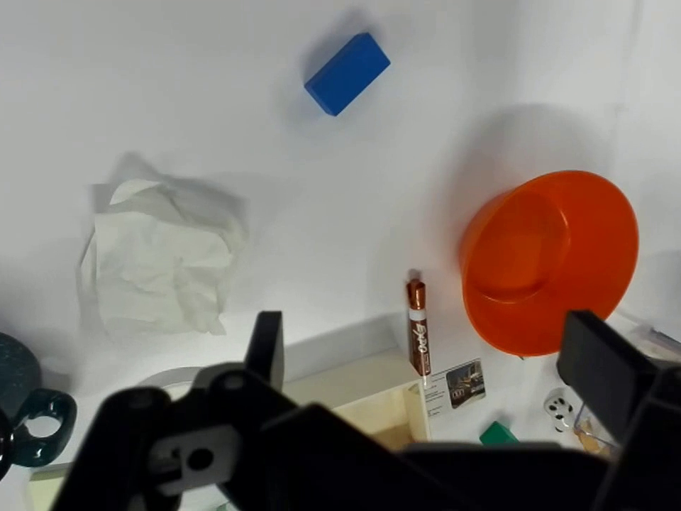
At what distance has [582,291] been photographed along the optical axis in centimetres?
52.8

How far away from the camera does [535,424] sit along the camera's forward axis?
627mm

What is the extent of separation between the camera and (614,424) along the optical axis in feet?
0.439

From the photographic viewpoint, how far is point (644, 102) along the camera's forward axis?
0.507 m

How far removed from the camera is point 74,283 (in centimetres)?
43.3

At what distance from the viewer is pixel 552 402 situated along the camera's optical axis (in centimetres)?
60.8

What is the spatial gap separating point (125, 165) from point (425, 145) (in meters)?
0.255

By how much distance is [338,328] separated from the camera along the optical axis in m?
0.514

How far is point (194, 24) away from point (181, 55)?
0.024 meters

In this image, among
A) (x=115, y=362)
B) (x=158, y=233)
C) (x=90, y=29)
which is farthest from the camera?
(x=115, y=362)

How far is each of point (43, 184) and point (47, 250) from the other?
55mm

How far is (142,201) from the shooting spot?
415mm

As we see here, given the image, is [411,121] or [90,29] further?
[411,121]

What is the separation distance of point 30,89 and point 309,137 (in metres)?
0.213

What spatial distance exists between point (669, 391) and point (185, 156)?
382mm

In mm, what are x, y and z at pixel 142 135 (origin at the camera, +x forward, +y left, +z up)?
(407, 156, 95)

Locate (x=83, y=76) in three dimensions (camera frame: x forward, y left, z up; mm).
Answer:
(383, 191, 133)

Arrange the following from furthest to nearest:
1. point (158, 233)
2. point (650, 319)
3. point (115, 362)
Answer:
point (650, 319), point (115, 362), point (158, 233)

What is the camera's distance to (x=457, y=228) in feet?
1.664

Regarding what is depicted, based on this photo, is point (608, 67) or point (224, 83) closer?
point (224, 83)

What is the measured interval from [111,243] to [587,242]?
0.443m

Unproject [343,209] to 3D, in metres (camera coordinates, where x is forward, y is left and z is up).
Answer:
(0.472, -0.003, 0.041)

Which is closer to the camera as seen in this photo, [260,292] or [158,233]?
[158,233]
